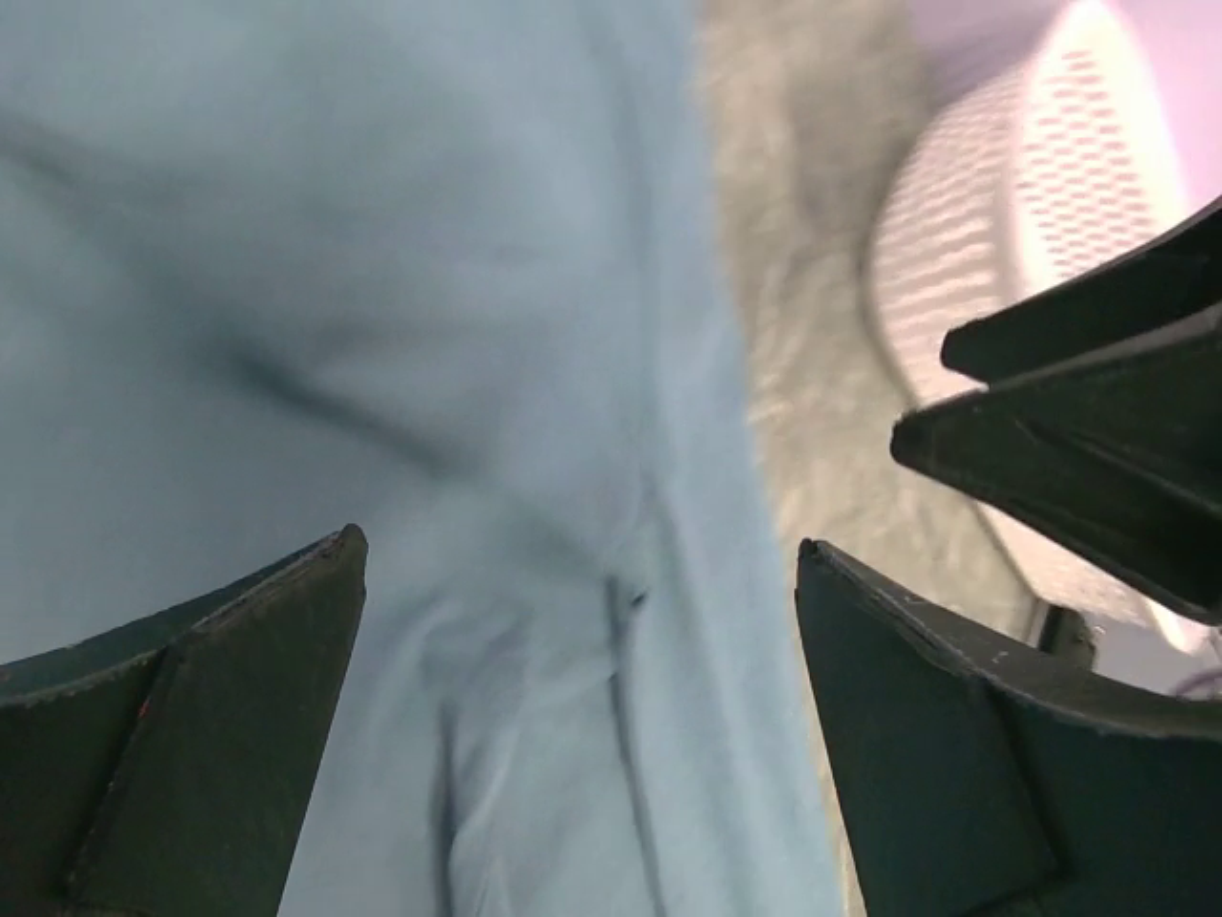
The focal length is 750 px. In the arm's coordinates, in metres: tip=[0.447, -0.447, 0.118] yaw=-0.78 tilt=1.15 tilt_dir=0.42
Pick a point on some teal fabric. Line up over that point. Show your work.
Teal fabric: pixel (367, 262)
Spot straight below the gripper: (390, 554)
Error right in the picture: about -0.014 m
Error up in the picture: about 0.086 m
Picture right, in the arm's axes = (cos(yaw), sin(yaw)) = (cos(-0.78), sin(-0.78)) = (0.711, -0.703)
Picture up, in the arm's axes = (-sin(yaw), cos(yaw)) = (0.703, 0.711)
Move = error right * picture right + error up * picture up = -0.014 * (0.711, -0.703) + 0.086 * (0.703, 0.711) = (0.051, 0.071) m
Goal = tip + move = (0.447, -0.447) + (0.051, 0.071) = (0.498, -0.376) m
Length of the move = sqrt(0.051^2 + 0.071^2) = 0.087 m
Lined up to begin with (within 0.02 m)? 0.087 >= 0.02, so no
